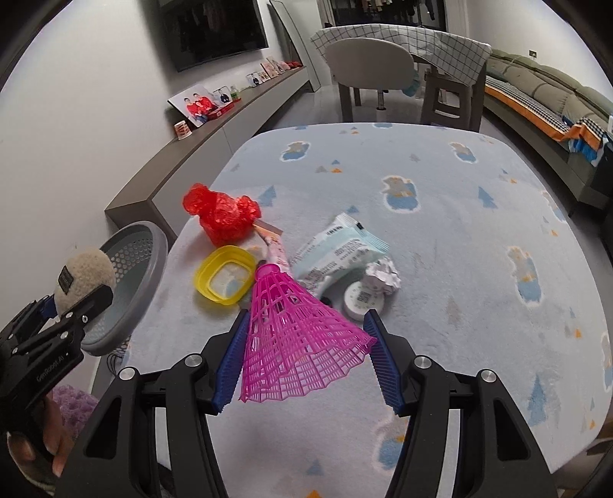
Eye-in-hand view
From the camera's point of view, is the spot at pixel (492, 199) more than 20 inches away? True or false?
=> false
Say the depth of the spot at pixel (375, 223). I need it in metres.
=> It's about 0.288 metres away.
